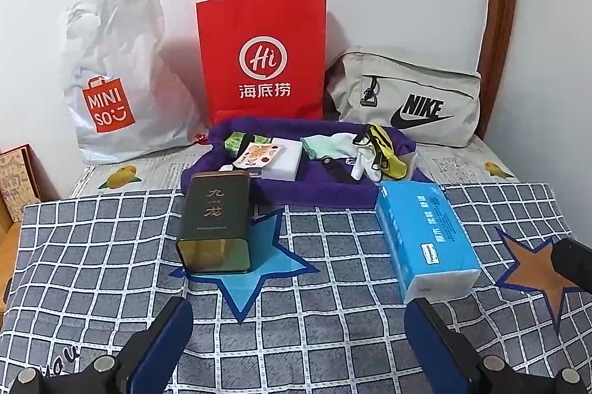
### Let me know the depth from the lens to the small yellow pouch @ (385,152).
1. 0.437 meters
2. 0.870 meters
1

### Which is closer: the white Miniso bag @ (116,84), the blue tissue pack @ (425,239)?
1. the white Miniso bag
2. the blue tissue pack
2

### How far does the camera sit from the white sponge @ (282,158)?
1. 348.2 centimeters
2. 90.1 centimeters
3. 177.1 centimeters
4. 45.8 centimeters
4

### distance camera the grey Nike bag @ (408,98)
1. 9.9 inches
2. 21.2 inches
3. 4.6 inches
2

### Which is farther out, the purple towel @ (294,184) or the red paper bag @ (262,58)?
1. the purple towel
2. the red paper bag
2

